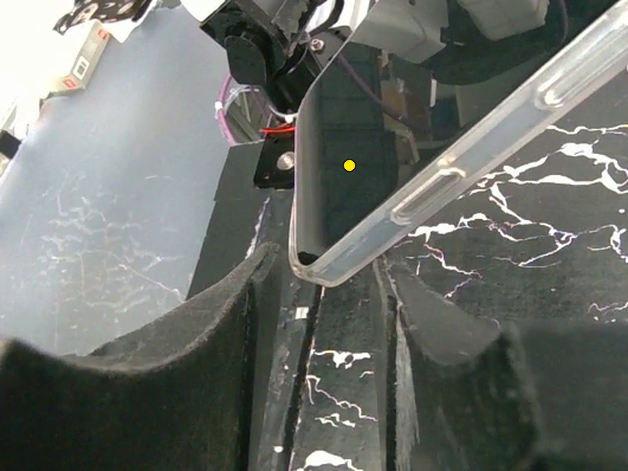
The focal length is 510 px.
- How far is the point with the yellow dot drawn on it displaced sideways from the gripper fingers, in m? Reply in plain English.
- Best guess: 0.008m to the right.
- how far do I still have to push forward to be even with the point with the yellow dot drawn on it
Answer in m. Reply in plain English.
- The point with the yellow dot drawn on it: 0.007m.
